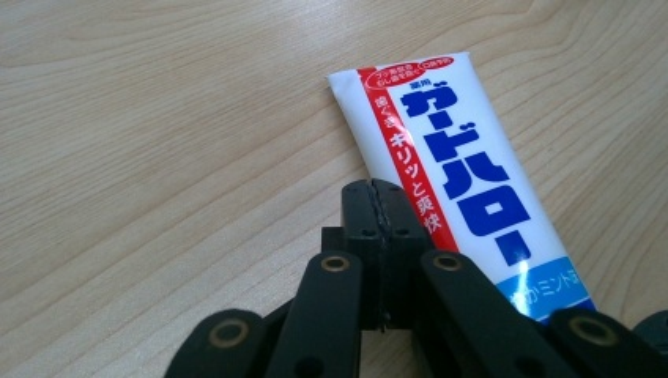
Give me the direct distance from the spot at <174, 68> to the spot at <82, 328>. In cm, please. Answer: 10.7 centimeters.
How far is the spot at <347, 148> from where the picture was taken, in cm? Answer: 13.5 centimeters.
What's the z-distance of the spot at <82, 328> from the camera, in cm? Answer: 10.6 centimeters.
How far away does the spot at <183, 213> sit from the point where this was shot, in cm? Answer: 12.2 centimeters.
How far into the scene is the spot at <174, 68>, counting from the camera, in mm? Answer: 150 millimeters.
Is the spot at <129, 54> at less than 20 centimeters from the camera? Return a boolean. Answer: True
